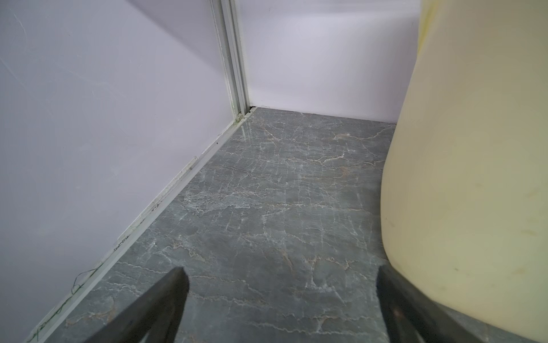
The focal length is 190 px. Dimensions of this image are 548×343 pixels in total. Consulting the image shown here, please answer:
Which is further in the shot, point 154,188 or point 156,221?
point 154,188

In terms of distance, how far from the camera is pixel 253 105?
503 millimetres

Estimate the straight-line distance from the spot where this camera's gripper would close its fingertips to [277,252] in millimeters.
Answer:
119

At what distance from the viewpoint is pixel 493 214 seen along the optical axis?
0.319 feet

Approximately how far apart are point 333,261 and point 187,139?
31.3 cm

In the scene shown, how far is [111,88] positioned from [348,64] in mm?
382

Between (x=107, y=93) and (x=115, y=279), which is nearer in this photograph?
(x=115, y=279)

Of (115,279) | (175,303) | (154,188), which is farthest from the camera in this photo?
(154,188)

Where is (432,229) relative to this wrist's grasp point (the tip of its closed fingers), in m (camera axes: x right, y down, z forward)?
(0.105, -0.013, 0.036)

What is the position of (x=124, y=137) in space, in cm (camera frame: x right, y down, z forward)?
(-20.7, -4.0, 26.1)

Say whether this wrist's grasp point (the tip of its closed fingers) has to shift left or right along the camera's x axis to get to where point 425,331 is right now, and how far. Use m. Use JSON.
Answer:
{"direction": "right", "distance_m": 0.051}

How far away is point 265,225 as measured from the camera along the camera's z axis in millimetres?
233

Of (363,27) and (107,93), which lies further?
(363,27)

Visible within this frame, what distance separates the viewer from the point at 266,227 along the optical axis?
231mm

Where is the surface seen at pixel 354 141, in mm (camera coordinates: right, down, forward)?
(138, -47, 346)

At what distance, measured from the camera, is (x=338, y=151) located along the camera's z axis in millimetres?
327

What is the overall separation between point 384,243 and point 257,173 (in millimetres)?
186

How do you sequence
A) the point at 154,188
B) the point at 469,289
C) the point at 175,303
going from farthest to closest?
the point at 154,188 > the point at 469,289 > the point at 175,303

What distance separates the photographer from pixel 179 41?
31.9 cm

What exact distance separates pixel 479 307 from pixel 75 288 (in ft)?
1.265

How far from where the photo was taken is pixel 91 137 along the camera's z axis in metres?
0.227

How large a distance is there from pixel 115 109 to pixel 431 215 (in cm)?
34.6

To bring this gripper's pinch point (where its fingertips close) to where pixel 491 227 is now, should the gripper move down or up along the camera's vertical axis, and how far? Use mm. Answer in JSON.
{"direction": "up", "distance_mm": 22}

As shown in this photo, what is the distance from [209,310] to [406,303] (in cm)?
16.5

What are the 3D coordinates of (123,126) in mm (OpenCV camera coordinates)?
(-206, -53, 257)

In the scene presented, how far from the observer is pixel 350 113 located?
1.382 ft

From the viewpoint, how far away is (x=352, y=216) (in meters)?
0.235
